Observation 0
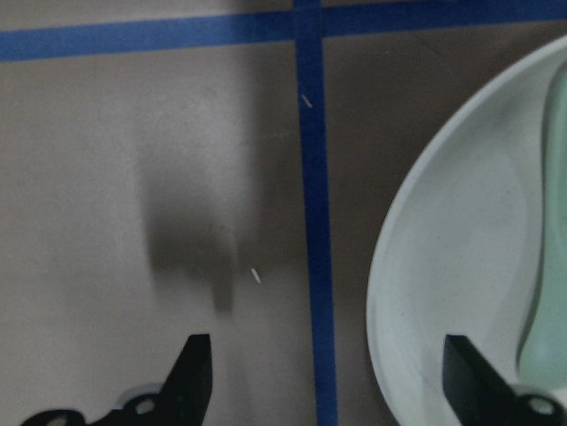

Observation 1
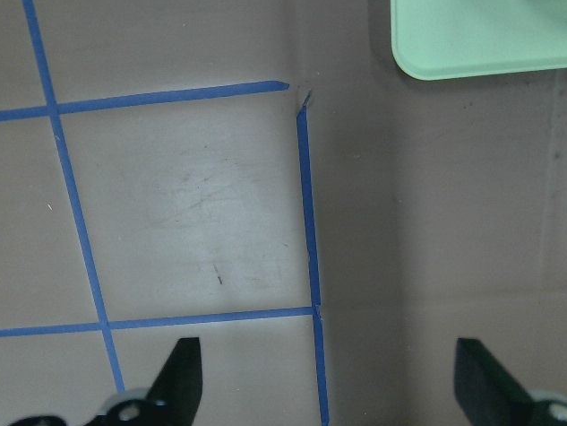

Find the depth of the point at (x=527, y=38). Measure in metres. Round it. Around 0.37 m.
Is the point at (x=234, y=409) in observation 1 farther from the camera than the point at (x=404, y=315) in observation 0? Yes.
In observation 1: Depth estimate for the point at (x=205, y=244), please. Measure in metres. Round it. Around 0.44 m.
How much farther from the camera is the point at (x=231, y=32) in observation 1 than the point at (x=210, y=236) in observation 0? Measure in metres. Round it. 0.21 m.
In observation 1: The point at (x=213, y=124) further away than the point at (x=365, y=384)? No.
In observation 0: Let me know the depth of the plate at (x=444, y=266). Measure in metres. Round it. Around 0.18 m.
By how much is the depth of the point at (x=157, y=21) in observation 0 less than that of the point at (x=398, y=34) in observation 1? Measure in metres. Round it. 0.22 m.
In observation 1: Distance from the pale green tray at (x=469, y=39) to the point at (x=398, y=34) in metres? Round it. Around 0.06 m.
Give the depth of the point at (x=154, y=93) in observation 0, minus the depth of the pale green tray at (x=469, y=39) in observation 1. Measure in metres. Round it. -0.22 m.
